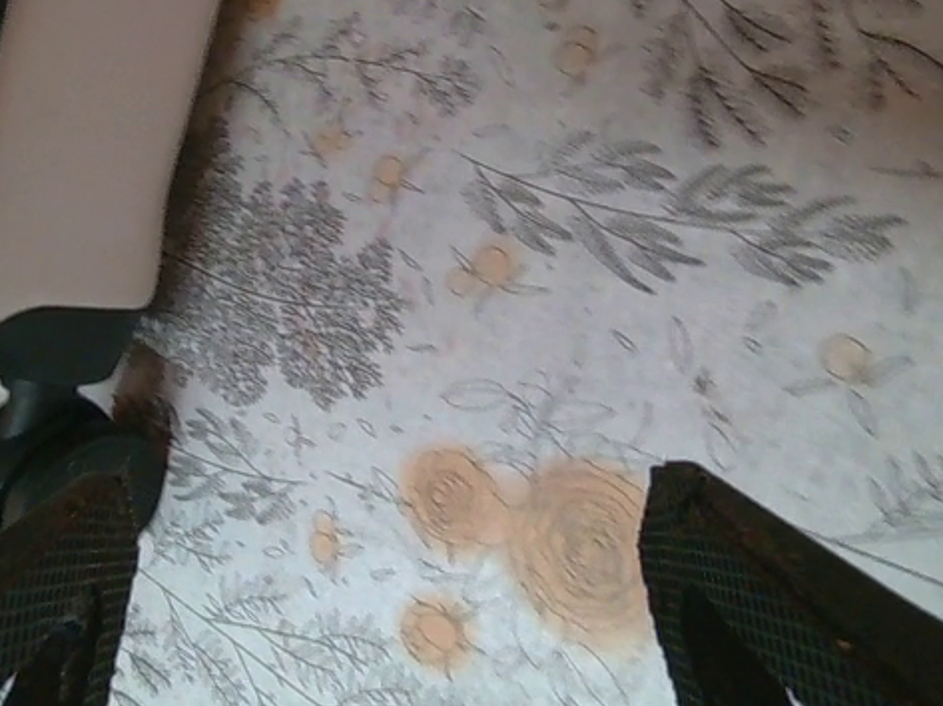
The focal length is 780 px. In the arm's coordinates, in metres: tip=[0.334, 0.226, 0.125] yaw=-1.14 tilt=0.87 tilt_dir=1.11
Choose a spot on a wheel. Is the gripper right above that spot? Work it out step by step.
Wheel: pixel (38, 463)
Where the gripper would land: (671, 436)
Error right in the image ≈ -0.192 m
Error up in the image ≈ -0.011 m
Image right, in the arm's axes = (cos(yaw), sin(yaw)) = (cos(-1.14), sin(-1.14)) = (0.418, -0.909)
Image up, in the arm's axes = (-sin(yaw), cos(yaw)) = (0.909, 0.418)
Move = error right × image right + error up × image up = -0.192 × (0.418, -0.909) + (-0.011) × (0.909, 0.418) = (-0.090, 0.170) m
Target = tip + move = (0.334, 0.226) + (-0.090, 0.170) = (0.244, 0.396) m
Distance to move = √((-0.090)² + 0.170²) = 0.192 m
Lined up (within 0.02 m)? 0.192 ≥ 0.02, so no
